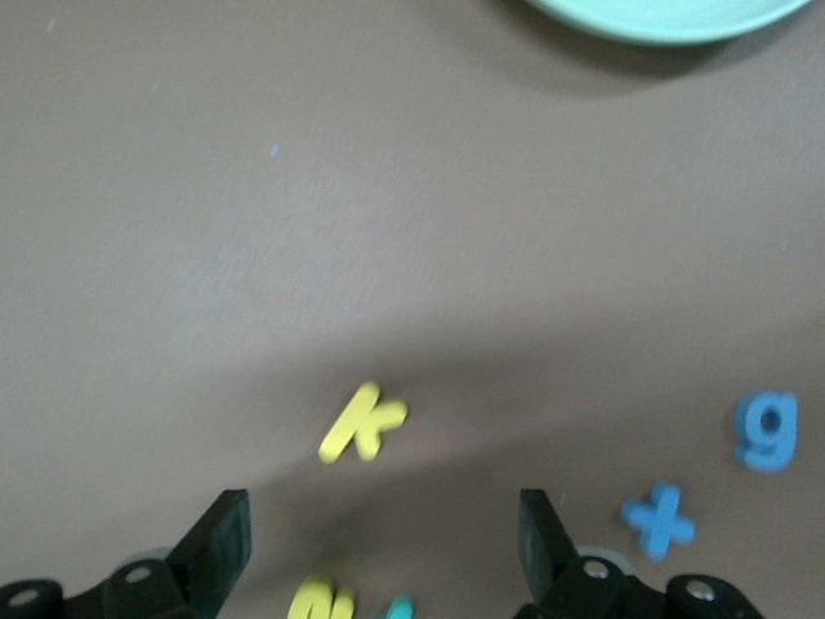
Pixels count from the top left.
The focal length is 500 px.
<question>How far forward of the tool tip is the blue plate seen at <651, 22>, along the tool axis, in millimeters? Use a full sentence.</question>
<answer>Along the gripper's pointing direction, the blue plate seen at <651, 22> lies ahead of the fingertips by 54 millimeters.</answer>
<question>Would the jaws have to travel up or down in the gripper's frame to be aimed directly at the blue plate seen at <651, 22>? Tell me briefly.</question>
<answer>It's up.</answer>
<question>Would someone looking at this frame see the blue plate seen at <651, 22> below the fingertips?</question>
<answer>No.</answer>
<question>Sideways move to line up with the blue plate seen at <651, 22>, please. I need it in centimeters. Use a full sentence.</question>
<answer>The TCP must translate sideways to align with the blue plate seen at <651, 22>, by 10.6 centimeters to the right.</answer>
